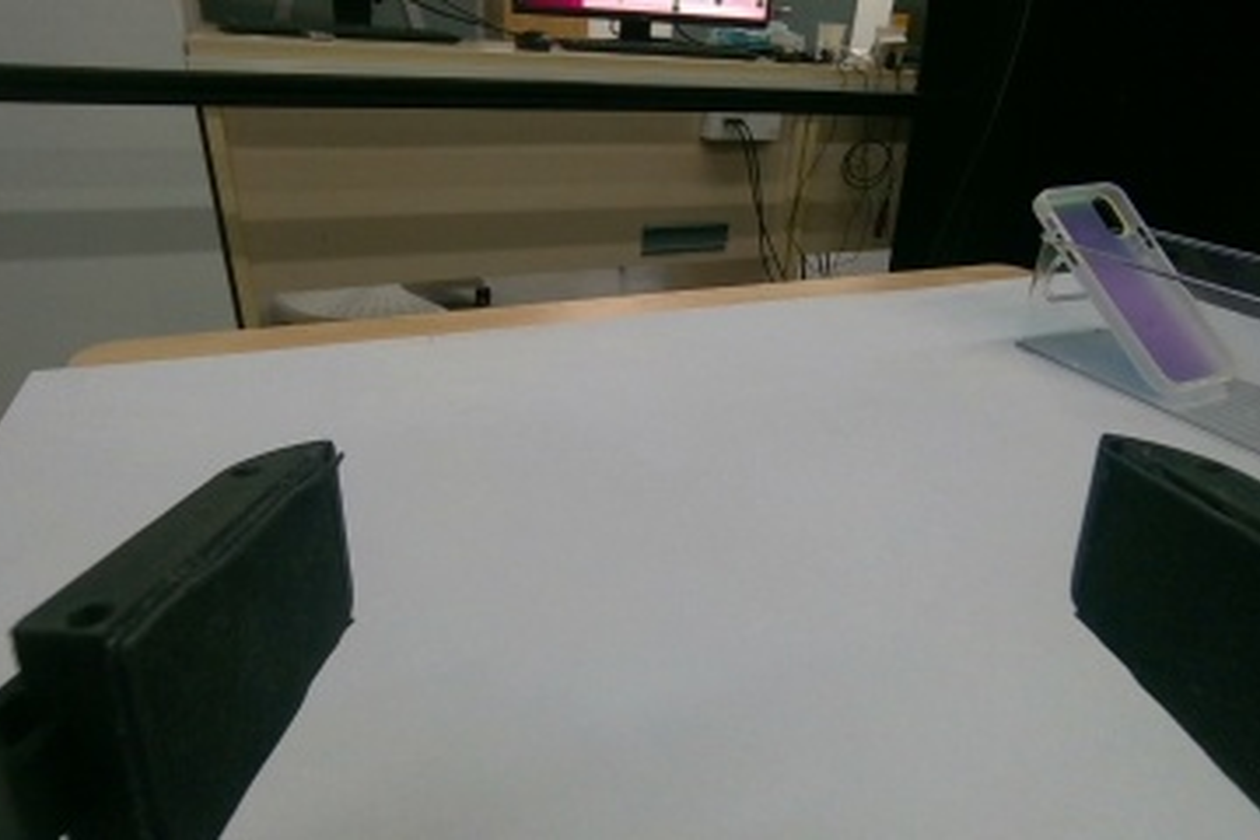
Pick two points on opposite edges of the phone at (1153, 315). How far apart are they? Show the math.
Real size ≈ 15.0 cm
Endpoints: (1068, 187), (1204, 391)
Size in the image = √((1204 − 1068)² + (391 − 187)²) = 245 px
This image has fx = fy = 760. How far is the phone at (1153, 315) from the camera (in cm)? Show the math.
Distance = focal length × real size / size in the image = 760 × 15.0 / 245 = 46.5 cm
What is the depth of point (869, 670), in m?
0.232
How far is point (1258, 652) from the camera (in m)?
0.072
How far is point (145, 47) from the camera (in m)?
1.107
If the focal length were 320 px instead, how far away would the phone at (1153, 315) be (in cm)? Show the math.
Distance = focal length × real size / size in the image = 320 × 15.0 / 245 = 19.6 cm
